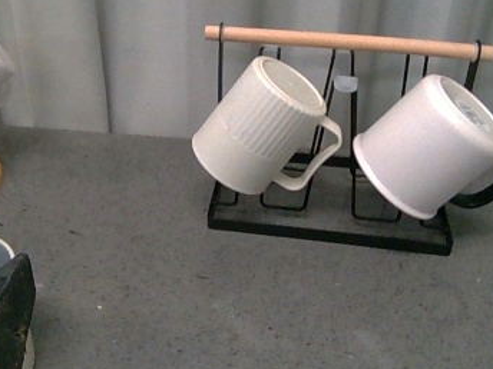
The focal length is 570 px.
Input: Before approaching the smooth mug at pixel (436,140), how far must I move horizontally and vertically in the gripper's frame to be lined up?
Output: right by 6.4 inches, then down by 5.8 inches
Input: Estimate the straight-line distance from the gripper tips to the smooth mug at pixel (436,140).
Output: 14.7 inches
